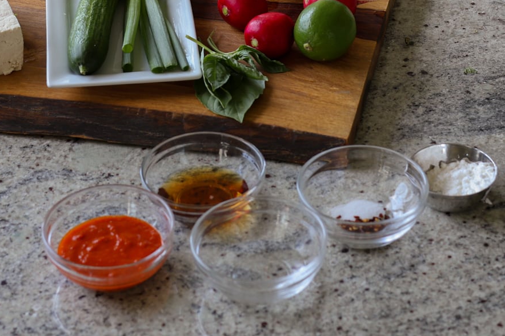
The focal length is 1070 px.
Input: is the cucumber near (94, 21) closer than 200 centimeters to the camera
Output: Yes.
Input: Who's closer to the camera, the ceramic serving plate near (111, 68) or the small glass bowl near (259, 247)? Reply in plain English.
Output: Weighing the ceramic serving plate near (111, 68) against the small glass bowl near (259, 247) for camera distance, the nearer is the small glass bowl.
Input: Estimate how far the small glass bowl near (259, 247) lies from the ceramic serving plate near (111, 68) in the physical scene. Reply in plain English.
Output: Measured point to point, the ceramic serving plate near (111, 68) and the small glass bowl near (259, 247) are 21.2 centimeters apart.
Input: what depth is the surface at (165, 43) at
Reply in plain English.
Output: The depth at the surface at (165, 43) is 86.6 centimeters.
